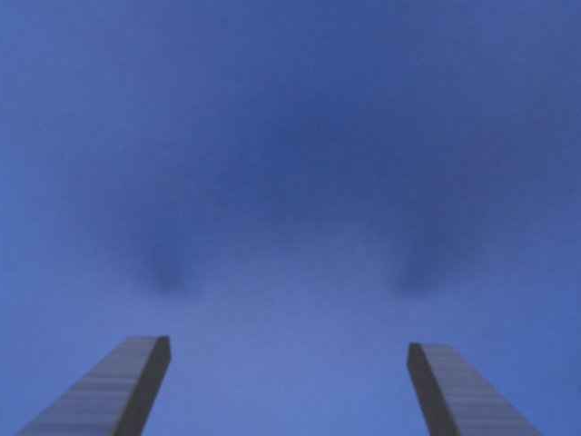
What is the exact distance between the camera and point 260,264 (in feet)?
0.33

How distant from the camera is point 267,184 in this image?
3.72 inches

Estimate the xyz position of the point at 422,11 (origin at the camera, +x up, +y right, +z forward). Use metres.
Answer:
(0.038, 0.024, 0.083)

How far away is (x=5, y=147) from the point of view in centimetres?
9.1

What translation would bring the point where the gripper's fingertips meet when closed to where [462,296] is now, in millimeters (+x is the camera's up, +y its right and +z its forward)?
(8, 40, 13)

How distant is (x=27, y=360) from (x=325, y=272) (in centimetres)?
7.5

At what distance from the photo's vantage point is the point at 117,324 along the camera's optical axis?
0.347 feet

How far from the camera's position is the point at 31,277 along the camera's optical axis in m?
0.10

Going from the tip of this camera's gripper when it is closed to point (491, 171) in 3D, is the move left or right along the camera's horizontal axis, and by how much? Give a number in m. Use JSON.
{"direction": "right", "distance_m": 0.042}

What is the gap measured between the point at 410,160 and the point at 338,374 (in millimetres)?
55

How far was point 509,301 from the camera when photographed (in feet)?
0.34

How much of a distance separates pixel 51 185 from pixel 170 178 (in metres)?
0.03

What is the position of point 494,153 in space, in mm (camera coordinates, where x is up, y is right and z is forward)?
(13, 42, 92)

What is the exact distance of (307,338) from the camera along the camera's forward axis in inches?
4.23

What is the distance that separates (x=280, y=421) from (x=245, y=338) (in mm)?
27

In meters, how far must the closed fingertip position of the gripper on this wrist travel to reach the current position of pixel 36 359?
0.06

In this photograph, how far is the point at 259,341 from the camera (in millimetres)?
108

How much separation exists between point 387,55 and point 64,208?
7.3 cm

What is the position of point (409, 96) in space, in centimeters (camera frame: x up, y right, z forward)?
(2.4, 2.4, 8.9)

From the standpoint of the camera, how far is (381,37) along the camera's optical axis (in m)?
0.09

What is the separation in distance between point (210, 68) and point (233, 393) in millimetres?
77
